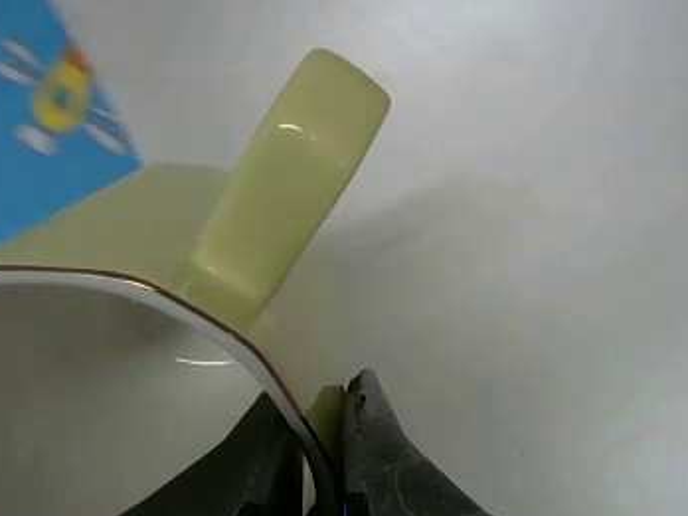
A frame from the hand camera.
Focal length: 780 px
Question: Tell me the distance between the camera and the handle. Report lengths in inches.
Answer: 4.4 in

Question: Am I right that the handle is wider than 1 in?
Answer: no

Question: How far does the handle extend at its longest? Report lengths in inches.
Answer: 1.7 in

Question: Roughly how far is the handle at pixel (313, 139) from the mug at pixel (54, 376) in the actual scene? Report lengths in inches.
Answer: 3.6 in

